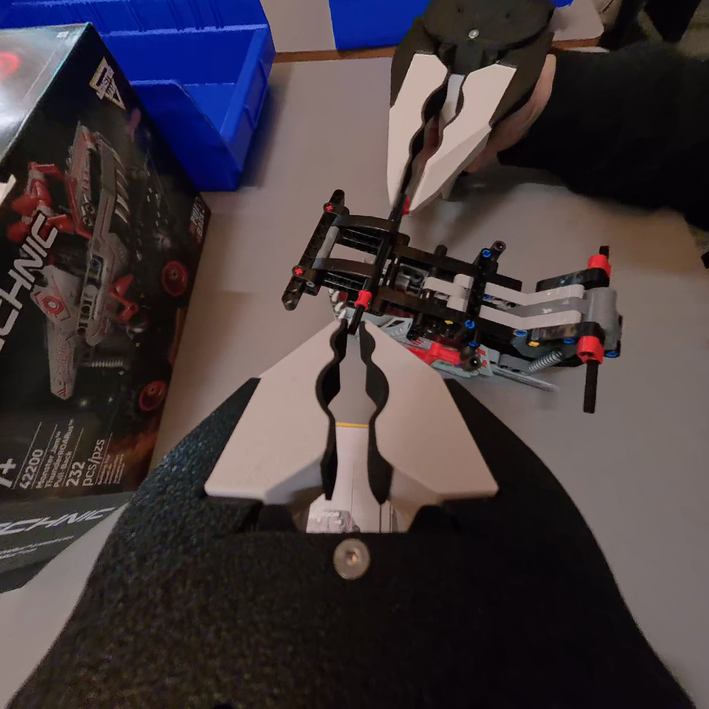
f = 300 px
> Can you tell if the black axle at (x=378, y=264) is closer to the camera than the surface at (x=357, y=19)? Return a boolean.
true
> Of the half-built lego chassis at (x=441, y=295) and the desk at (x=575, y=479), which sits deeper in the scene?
the desk
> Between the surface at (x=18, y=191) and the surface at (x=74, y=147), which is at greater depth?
the surface at (x=74, y=147)
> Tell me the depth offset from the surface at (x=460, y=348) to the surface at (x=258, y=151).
162 millimeters
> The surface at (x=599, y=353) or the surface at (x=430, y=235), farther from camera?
the surface at (x=430, y=235)
